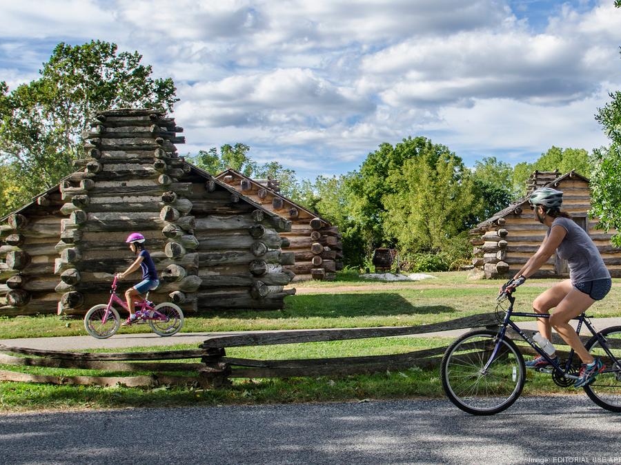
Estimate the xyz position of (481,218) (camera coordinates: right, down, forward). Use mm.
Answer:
(14804, -1190, 59860)

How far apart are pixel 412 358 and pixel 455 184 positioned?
40.8m

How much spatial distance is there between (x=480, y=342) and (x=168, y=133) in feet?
41.7

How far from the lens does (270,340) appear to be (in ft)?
26.3

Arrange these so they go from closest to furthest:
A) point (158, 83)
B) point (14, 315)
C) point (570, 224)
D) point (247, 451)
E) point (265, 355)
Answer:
point (247, 451)
point (570, 224)
point (265, 355)
point (14, 315)
point (158, 83)

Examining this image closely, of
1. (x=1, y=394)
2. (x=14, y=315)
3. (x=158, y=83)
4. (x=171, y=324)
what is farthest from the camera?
(x=158, y=83)

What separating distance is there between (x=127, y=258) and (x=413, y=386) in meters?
10.6

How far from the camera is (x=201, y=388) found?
7998mm

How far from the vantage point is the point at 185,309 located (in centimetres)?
1705

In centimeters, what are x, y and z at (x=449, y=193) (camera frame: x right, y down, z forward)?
(936, -265, 4674)

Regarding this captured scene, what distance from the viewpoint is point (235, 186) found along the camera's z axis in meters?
33.7

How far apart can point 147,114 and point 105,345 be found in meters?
7.36

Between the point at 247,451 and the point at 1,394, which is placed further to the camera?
the point at 1,394

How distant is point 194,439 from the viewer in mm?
6164

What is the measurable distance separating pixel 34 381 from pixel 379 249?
3029cm

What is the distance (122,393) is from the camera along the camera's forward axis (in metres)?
7.89

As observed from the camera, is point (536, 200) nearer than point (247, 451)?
No

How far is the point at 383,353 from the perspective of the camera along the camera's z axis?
10.6 meters

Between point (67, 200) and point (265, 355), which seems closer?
point (265, 355)

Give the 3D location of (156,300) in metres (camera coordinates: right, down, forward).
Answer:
(-3.70, 1.62, 16.95)

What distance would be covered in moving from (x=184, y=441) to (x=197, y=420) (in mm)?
735

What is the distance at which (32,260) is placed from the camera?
1842 centimetres

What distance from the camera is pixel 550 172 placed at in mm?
32011
